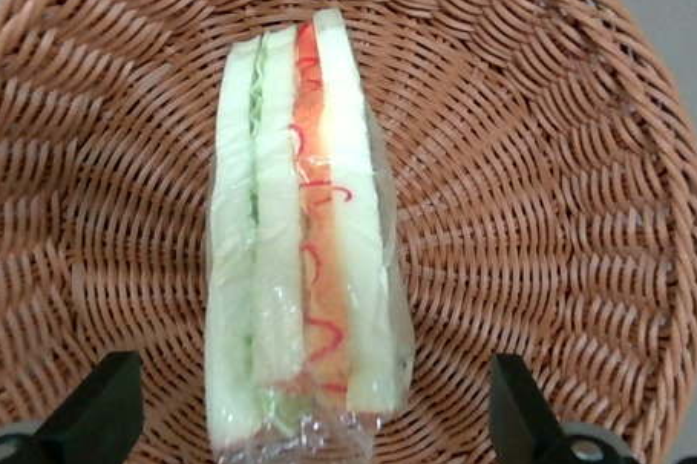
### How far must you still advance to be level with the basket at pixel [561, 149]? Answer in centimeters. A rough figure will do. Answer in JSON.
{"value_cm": 10}

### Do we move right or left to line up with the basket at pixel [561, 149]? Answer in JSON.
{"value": "right"}

